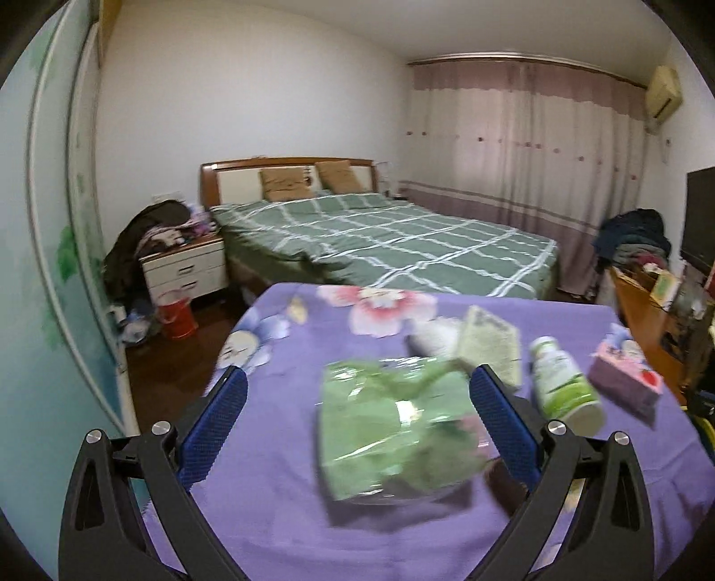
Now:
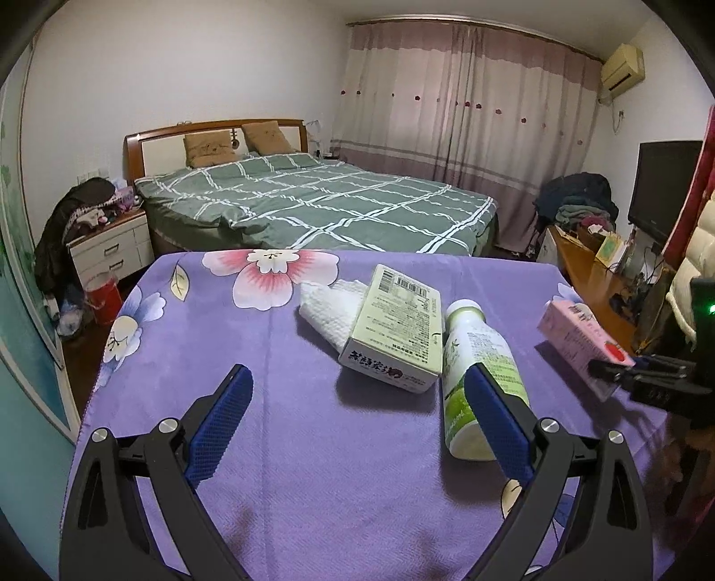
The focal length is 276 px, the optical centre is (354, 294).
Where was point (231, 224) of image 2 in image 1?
[313, 259]
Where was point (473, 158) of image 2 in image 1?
[535, 200]
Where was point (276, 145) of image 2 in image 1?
[348, 184]
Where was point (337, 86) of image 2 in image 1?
[402, 126]
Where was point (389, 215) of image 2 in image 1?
[461, 259]
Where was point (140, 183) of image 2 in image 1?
[217, 210]
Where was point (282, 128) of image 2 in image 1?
[354, 167]
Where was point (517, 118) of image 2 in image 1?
[574, 156]
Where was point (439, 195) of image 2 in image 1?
[506, 238]
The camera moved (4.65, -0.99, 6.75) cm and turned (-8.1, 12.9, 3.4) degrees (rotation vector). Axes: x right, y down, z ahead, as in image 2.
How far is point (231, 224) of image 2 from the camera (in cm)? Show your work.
Same point in image 1: (313, 259)
Lens distortion: too large to triangulate
Estimated depth ≈ 94.0 cm
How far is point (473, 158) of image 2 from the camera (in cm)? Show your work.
Same point in image 1: (535, 200)
Lens distortion: too large to triangulate
Estimated depth ≈ 240.3 cm
